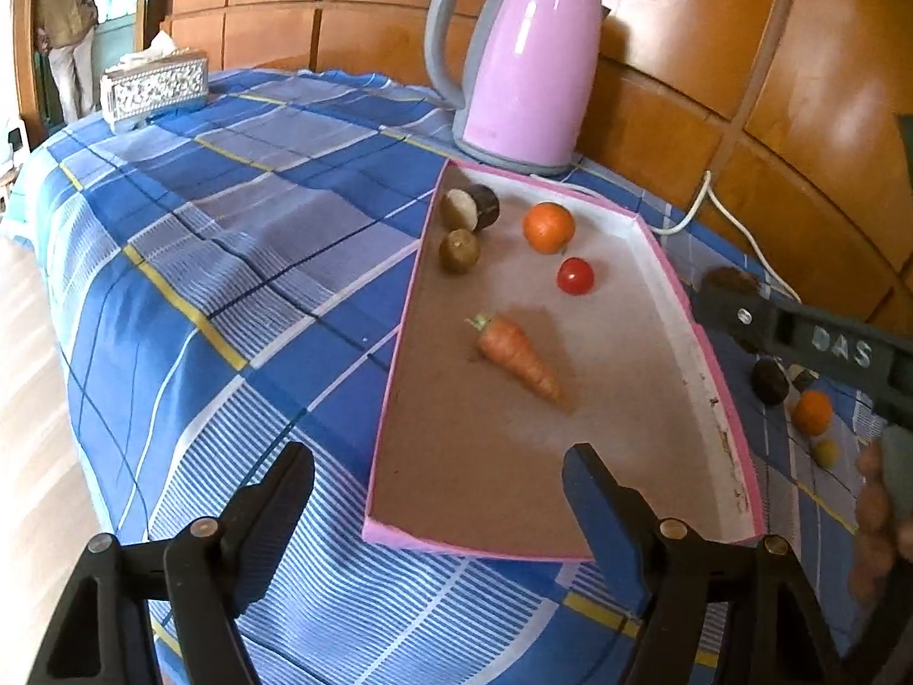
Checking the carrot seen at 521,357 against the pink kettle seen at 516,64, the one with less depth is the carrot.
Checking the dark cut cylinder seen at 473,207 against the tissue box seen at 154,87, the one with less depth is the dark cut cylinder.
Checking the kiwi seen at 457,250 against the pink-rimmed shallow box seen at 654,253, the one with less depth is the kiwi.
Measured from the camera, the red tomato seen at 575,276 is 9.8 inches away.
